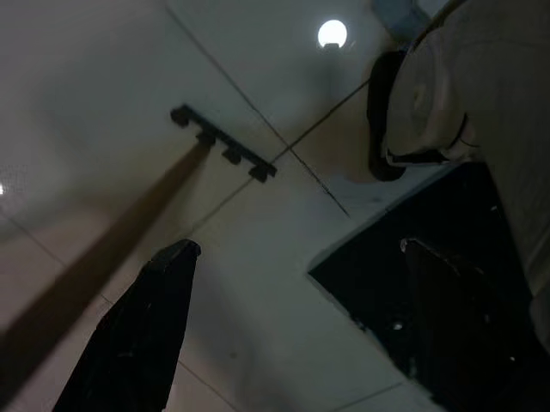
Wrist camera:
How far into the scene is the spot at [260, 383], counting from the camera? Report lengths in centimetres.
94.0 cm

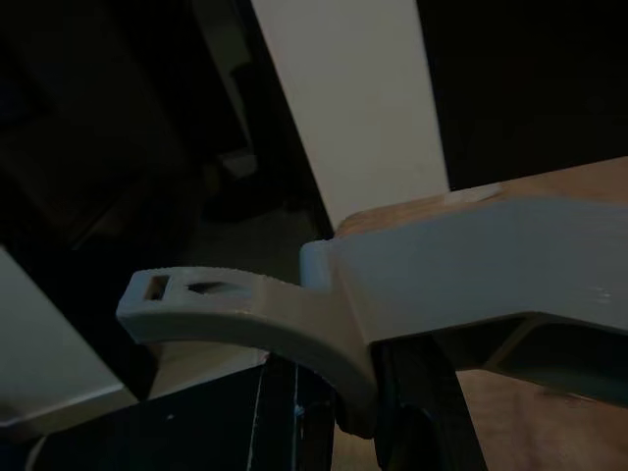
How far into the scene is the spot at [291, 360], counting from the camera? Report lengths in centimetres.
6.3 cm

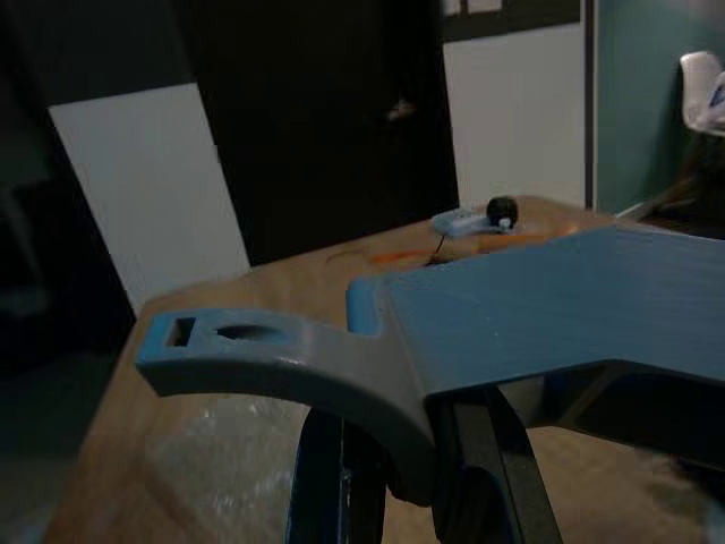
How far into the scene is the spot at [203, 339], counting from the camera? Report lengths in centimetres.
6.5 cm

